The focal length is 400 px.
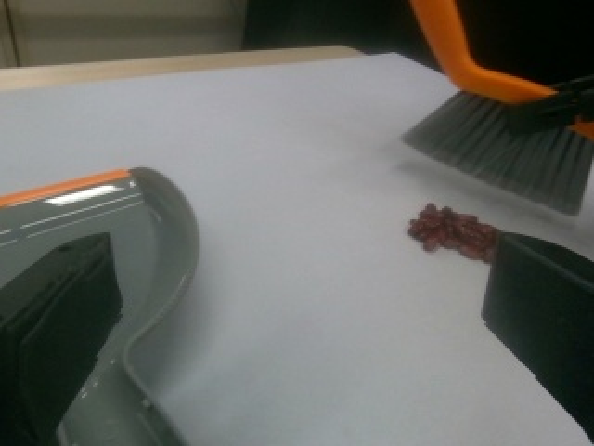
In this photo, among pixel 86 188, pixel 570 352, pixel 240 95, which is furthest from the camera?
pixel 240 95

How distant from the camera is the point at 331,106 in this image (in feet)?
1.45

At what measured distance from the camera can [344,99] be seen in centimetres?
46.7

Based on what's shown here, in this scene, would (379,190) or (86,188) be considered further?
(379,190)

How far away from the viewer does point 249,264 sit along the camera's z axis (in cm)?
22.9

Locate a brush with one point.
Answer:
[507, 147]

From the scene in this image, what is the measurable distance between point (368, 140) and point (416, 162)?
0.163 ft

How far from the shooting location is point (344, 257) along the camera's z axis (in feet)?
0.83

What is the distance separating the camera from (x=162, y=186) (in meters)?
0.23

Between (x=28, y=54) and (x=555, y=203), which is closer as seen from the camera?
(x=555, y=203)

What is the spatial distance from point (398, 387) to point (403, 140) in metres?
0.28

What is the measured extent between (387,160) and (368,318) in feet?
0.62

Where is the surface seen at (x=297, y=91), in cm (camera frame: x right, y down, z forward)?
(0.0, -14.7, 45.3)

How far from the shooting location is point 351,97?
1.573ft

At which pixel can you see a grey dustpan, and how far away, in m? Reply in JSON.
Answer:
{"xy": [6, 242], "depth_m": 0.195}

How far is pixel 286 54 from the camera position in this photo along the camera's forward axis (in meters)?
0.61

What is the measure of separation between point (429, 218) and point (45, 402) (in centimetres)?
28.3

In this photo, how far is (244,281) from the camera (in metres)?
0.22

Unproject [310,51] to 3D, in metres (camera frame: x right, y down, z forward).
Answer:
(0.021, -0.276, 0.651)
